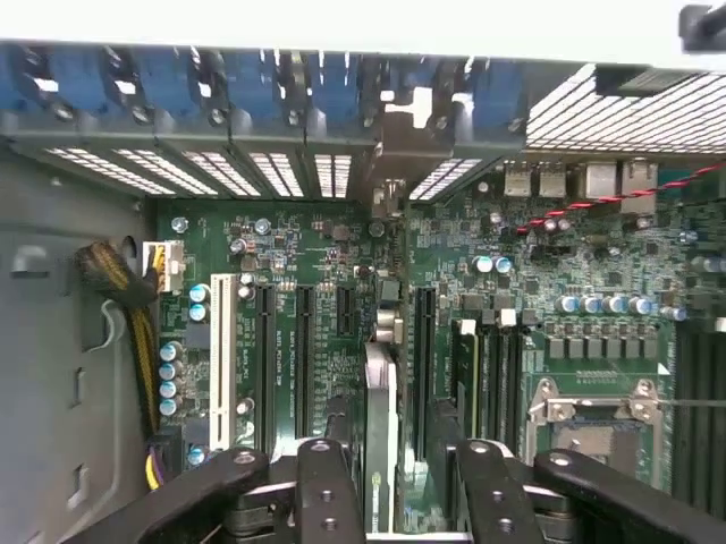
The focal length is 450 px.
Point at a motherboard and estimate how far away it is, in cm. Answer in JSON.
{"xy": [540, 325], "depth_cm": 23.7}
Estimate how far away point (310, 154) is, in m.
0.14
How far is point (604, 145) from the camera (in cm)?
19.0
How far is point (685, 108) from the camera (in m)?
0.14
